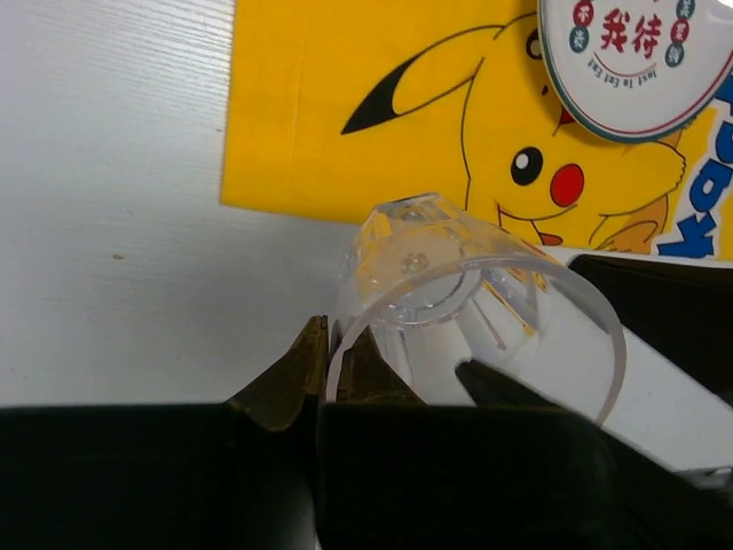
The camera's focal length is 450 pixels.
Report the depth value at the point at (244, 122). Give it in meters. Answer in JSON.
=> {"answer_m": 0.279}
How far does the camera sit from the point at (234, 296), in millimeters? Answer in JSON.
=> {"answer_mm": 313}
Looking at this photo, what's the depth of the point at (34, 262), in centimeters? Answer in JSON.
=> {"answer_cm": 27.0}
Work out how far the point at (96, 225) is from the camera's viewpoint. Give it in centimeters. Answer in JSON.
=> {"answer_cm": 27.3}
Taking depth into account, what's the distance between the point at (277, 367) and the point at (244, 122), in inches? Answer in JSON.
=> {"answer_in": 8.7}
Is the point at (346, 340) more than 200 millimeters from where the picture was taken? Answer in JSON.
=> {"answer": false}
